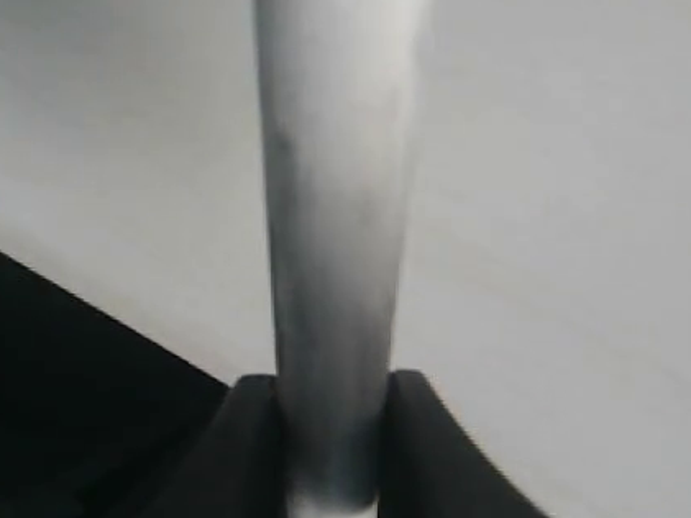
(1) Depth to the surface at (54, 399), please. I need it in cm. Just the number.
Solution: 27.7
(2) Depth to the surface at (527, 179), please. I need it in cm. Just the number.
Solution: 16.9
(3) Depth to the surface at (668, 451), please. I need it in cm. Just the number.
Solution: 19.0
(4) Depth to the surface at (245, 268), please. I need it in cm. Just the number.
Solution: 21.0
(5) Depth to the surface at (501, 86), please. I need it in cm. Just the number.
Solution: 16.0
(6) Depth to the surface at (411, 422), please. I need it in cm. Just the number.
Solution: 10.0
